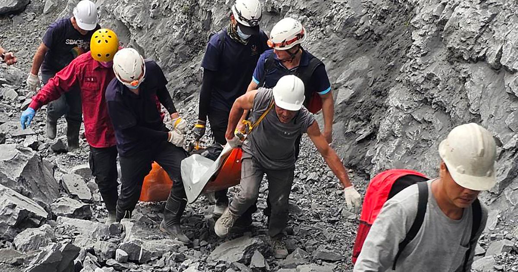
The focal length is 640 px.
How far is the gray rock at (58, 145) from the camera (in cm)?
925.8
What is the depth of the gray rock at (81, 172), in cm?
844.5
